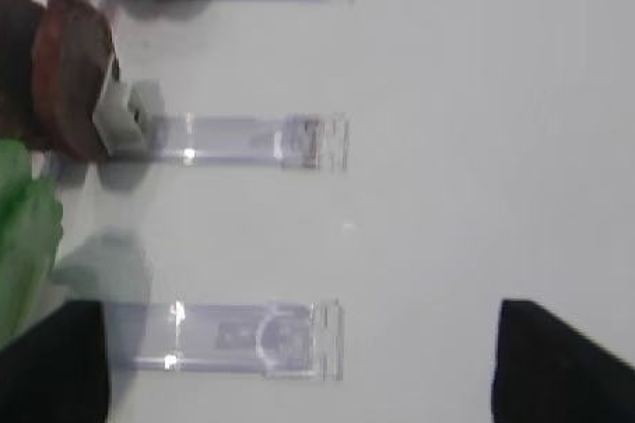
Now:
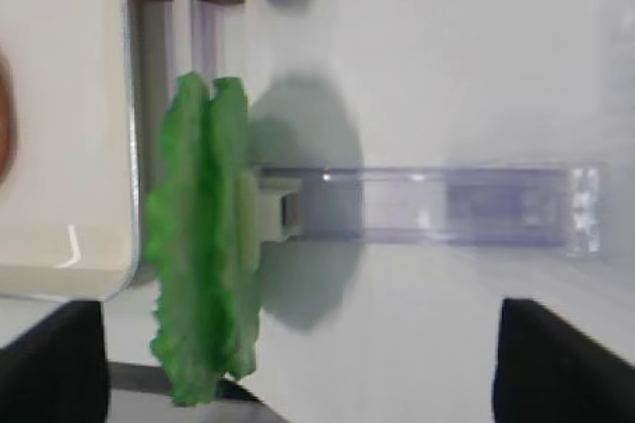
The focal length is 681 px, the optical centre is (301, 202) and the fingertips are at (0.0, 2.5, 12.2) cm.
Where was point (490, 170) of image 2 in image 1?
[253, 306]
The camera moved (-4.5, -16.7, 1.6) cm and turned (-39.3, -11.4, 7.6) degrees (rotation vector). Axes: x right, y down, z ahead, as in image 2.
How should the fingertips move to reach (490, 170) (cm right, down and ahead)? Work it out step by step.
In image 1: (253, 306)
Lens distortion: small
Without the rotation = (253, 306) rotated by (39.3, 11.4, -7.6) degrees = (378, -206)
Shift in y = -206 - 170 = -376 px
Pixels from centre = -206 - 202 = -408 px
Depth = (focal length * move down - pixels from centre * move ahead) / shift = (681 * (-16.7) - (-408) * 1.6) / (-376) = (-11372.7 - (-652.8)) / (-376) = -10719.9 / (-376) = 28.5 cm
Right of the camera = (x - centre x) * depth / focal length = (490 - 301) * 28.5 / 681 = 7.9 cm
Down from the camera = (y - centre y) * depth / focal length = (170 - 202) * 28.5 / 681 = -1.3 cm
From the fingertips = (right, down, depth) - fingertips = (7.9, -1.3, 28.5) - (0.0, 2.5, 12.2) = (7.9, -3.8, 16.3) cm
Between the fingers? no
